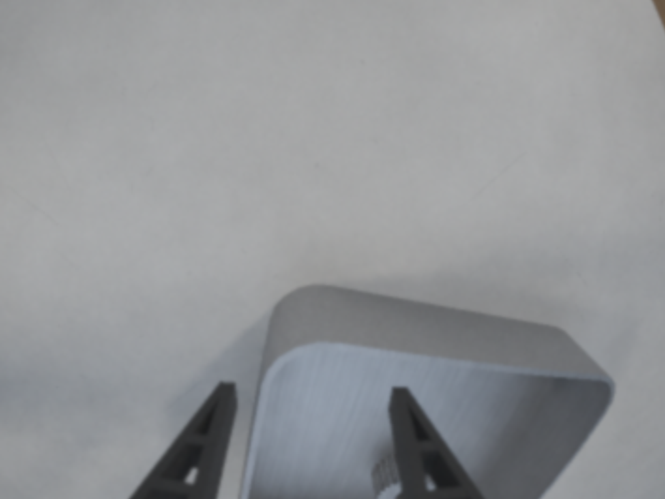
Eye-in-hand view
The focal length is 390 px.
the depth at the tray located at (351, 434)?
21.3 cm

How far apart, point to point, are the tray located at (351, 434) and the surface at (589, 53)?
24.7 cm

Which is further into the scene, the surface at (117, 25) or the gear located at (390, 484)?
The gear located at (390, 484)

Is it the surface at (165, 21) or the surface at (246, 316) that's closer to the camera?
The surface at (165, 21)

